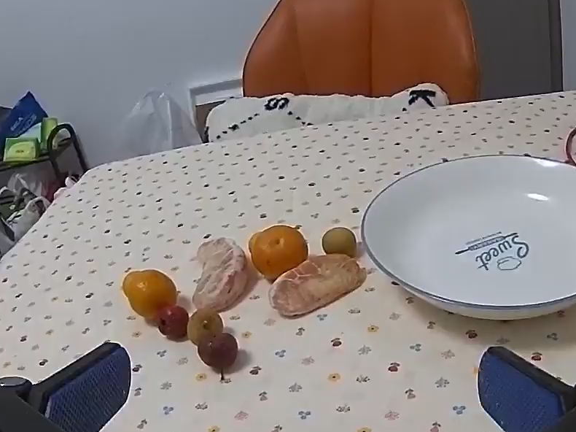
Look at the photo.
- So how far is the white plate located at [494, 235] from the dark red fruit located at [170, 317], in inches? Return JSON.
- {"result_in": 10.1}
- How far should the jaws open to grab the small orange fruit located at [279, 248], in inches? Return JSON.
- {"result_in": 1.7}
